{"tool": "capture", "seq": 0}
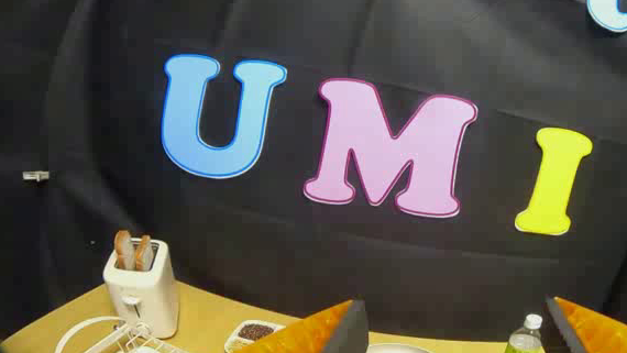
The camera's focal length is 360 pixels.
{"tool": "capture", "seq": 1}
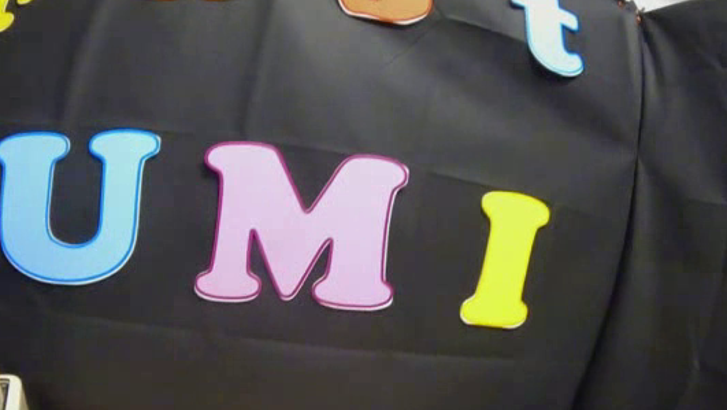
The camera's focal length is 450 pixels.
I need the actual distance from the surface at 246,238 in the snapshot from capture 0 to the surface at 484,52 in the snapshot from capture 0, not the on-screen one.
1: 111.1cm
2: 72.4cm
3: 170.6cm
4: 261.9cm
2: 72.4cm
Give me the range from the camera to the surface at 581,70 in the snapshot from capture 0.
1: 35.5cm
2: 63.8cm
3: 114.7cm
2: 63.8cm
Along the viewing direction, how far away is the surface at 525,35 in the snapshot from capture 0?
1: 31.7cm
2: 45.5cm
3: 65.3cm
3: 65.3cm
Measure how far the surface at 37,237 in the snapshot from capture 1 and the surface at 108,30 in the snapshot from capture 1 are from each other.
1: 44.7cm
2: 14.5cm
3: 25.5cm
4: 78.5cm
1: 44.7cm
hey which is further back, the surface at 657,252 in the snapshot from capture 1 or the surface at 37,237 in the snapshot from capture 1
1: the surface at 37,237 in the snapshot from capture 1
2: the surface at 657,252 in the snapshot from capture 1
2: the surface at 657,252 in the snapshot from capture 1
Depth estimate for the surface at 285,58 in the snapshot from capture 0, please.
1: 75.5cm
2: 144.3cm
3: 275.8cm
1: 75.5cm
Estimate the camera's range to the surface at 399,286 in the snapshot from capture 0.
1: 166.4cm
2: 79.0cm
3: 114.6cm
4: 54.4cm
2: 79.0cm
